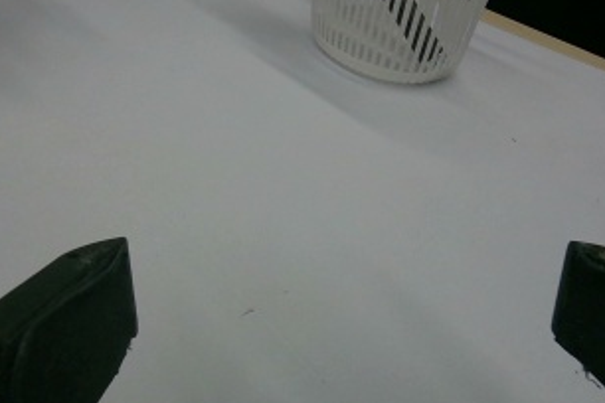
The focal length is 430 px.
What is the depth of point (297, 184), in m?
0.236
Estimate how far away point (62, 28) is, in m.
0.331
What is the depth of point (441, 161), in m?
0.263
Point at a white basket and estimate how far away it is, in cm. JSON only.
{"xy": [394, 34], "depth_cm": 28.7}
